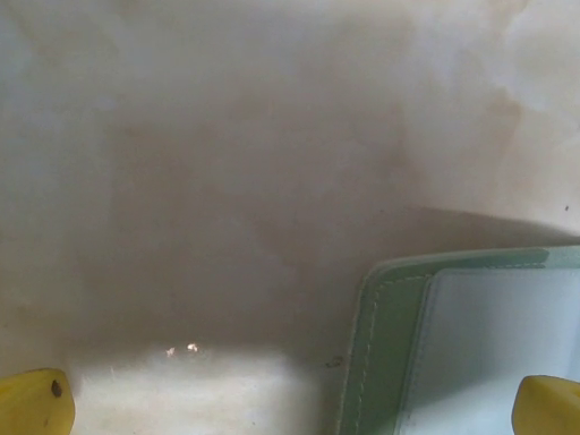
How far does the camera sit from the surface at 254,125?
95 mm.
The open card holder at 478,365 is how far from the camera?
118 mm.
closer to camera: the surface at 418,412 or the surface at 255,119?
The surface at 255,119.
